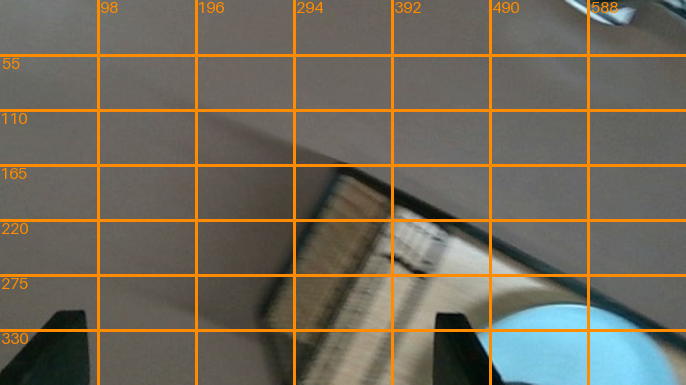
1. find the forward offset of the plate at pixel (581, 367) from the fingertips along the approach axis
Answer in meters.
Around 0.228 m forward.
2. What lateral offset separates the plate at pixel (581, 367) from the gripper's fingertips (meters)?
Roughly 0.206 m to the right for the plate at pixel (581, 367).
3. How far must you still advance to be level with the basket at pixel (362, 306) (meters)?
Estimated 0.214 m.
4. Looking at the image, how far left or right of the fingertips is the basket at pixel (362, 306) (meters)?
About 0.052 m to the right.
